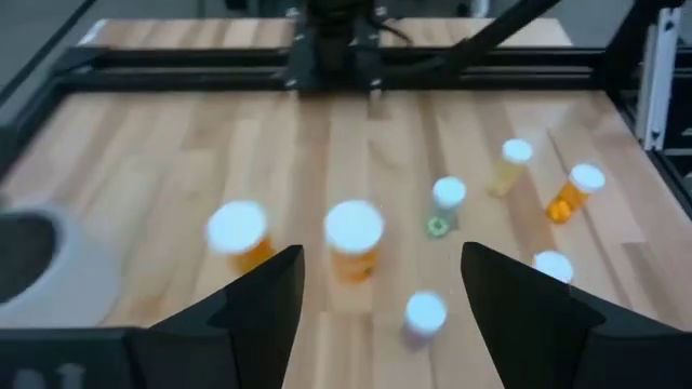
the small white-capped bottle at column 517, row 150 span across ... 2.4 cm
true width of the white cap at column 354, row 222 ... 4.5 cm
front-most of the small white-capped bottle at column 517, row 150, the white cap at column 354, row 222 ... the white cap
